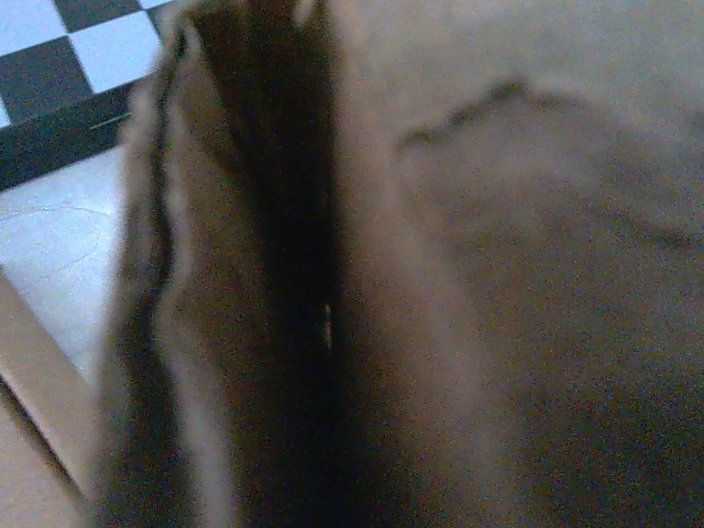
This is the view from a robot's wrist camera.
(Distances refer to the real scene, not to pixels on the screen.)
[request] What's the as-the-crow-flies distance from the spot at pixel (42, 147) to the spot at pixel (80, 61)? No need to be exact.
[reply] 5 cm
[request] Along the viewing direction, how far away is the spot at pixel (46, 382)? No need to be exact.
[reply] 20 cm
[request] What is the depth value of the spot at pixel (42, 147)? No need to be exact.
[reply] 22 cm
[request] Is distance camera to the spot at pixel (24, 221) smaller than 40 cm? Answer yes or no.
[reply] yes
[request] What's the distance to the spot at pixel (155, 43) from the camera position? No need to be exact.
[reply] 22 cm
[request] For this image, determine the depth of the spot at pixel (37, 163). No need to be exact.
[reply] 23 cm
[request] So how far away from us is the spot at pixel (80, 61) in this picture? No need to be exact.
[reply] 21 cm
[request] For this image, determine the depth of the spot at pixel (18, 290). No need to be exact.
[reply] 22 cm
